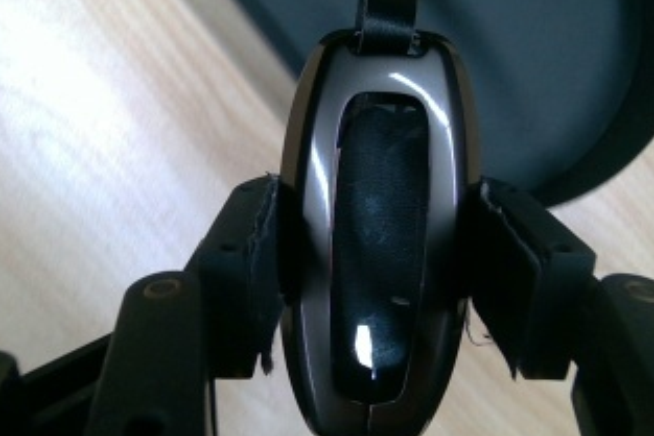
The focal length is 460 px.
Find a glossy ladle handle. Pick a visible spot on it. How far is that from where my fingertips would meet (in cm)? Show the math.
Where the fingertips would meet: pixel (371, 222), depth: about 11.2 cm
Glossy ladle handle: pixel (375, 249), depth: about 8.4 cm
Forward = object depth - fingertip depth = 8.4 - 11.2 = -2.8 cm
Right of the fingertips: about -0.2 cm
Down from the fingertips: about 0.3 cm
Straight-line distance = sqrt(forward^2 + right^2 + down^2) = sqrt((-2.8)^2 + (-0.2)^2 + 0.3^2) = 2.8 cm
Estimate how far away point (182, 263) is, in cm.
19.3
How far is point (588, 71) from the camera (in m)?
0.200
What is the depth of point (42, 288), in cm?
18.8
